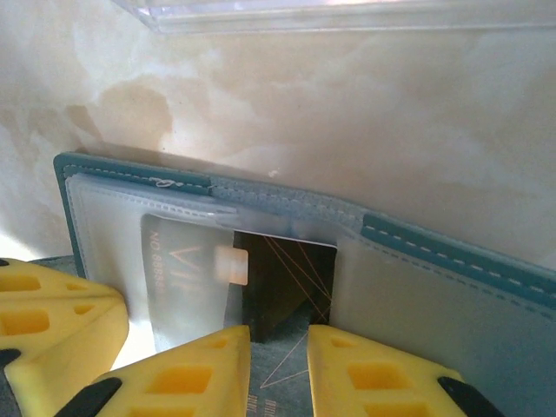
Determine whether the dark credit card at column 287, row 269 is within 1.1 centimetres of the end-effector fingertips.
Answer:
no
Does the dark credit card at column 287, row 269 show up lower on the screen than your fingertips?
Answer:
No.
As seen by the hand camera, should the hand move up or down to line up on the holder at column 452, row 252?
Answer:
Move up in the image.
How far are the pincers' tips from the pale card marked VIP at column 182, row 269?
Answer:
Roughly 3.4 centimetres.
